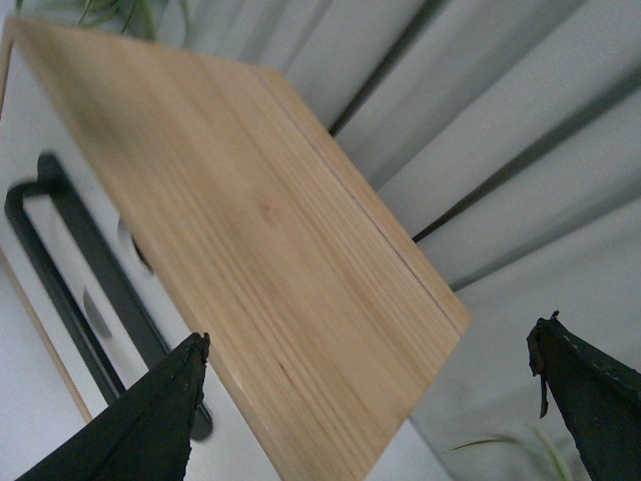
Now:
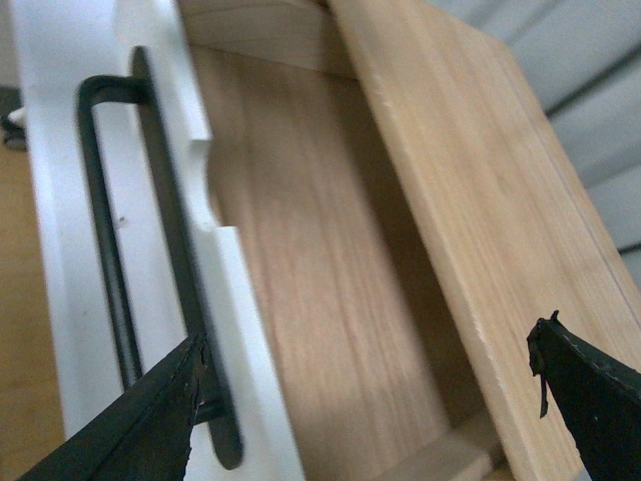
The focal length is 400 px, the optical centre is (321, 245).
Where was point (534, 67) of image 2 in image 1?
[310, 89]
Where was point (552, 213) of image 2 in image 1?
[335, 228]
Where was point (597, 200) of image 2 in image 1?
[391, 198]
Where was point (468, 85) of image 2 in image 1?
[229, 126]
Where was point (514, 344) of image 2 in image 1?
[286, 382]
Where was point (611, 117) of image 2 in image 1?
[379, 124]
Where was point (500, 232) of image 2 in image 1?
[268, 269]
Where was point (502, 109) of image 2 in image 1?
[273, 140]
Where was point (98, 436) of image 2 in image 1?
on the gripper
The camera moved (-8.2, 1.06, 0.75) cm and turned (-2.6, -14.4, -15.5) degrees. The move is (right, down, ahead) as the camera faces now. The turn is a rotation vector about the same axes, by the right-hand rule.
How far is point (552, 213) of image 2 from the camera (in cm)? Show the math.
Same point in image 1: (335, 228)
Lens distortion: small
With the camera's turn undone = (335, 228) rotated by (2.6, 14.4, 15.5) degrees = (445, 227)
Parallax in x = 445 − 552 = -107 px
Pixels from centre = 445 − 321 = 124 px
Depth = (focal length × move right − pixels from centre × move ahead) / parallax = (400 × (-8.2) − 124 × 0.75) / (-107) = (-3280 − 93) / (-107) = -3373 / (-107) = 31.5 cm
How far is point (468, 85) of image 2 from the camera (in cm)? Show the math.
Same point in image 1: (229, 126)
Lens distortion: small
With the camera's turn undone = (229, 126) rotated by (2.6, 14.4, 15.5) degrees = (367, 101)
Parallax in x = 367 − 468 = -101 px
Pixels from centre = 367 − 321 = 46 px
Depth = (focal length × move right − pixels from centre × move ahead) / parallax = (400 × (-8.2) − 46 × 0.75) / (-101) = (-3280 − 34.5) / (-101) = -3314.5 / (-101) = 32.8 cm
